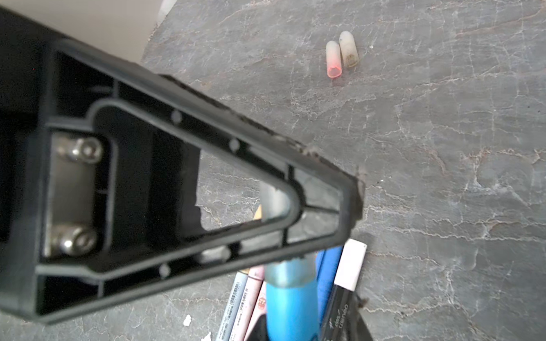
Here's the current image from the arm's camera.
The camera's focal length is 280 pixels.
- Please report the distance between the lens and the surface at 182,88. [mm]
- roughly 75 millimetres
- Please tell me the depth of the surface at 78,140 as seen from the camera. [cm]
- roughly 7.1 centimetres
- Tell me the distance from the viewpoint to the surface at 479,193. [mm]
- roughly 174 millimetres
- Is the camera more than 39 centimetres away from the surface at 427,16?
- no
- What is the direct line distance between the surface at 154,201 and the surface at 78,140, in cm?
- roughly 2.3 centimetres
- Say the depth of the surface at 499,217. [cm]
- roughly 16.2 centimetres
